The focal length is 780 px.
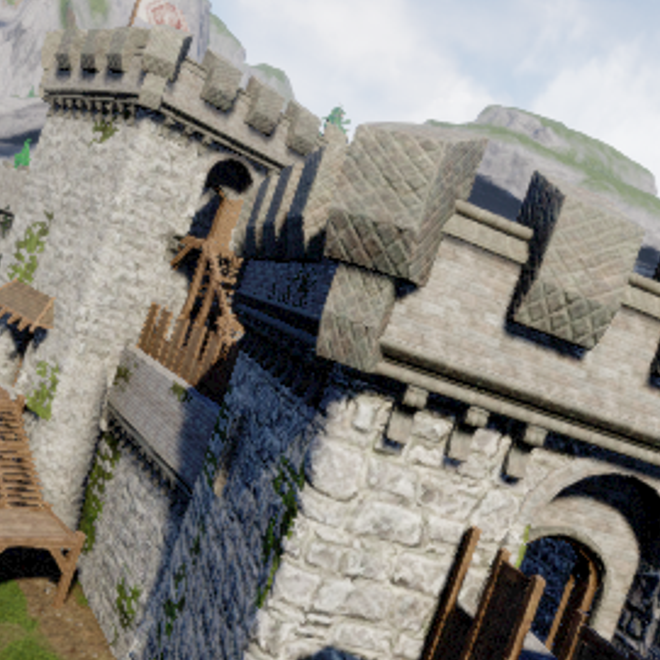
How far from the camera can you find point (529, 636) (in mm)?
11012

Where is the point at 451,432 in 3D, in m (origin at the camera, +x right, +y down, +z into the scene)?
(1.81, 1.53, 11.36)

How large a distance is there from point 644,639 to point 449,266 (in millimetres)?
7287

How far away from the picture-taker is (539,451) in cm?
1179

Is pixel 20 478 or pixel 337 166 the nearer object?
pixel 337 166

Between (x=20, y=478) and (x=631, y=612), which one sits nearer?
(x=631, y=612)

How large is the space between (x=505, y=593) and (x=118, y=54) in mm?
30781

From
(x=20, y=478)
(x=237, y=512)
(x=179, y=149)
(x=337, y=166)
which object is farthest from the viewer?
(x=179, y=149)

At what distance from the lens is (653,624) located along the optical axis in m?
12.5

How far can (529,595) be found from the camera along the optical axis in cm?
950

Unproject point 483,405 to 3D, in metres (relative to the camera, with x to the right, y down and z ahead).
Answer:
(2.21, 1.10, 11.04)

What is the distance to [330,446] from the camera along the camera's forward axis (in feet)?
36.4

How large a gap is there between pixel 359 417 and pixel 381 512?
1470 millimetres

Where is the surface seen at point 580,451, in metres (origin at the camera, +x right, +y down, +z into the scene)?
(3.93, 1.92, 11.97)

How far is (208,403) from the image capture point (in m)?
26.4

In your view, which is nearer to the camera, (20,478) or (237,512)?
(237,512)

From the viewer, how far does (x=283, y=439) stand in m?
13.2

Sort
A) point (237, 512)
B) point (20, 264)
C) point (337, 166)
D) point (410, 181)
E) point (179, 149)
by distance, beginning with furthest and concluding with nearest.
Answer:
point (20, 264), point (179, 149), point (237, 512), point (337, 166), point (410, 181)

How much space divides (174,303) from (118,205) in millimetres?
5180

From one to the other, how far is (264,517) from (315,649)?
7.79ft

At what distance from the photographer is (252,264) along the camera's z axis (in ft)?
64.1

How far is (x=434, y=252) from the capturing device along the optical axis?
10504 millimetres

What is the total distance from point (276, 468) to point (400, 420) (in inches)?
115
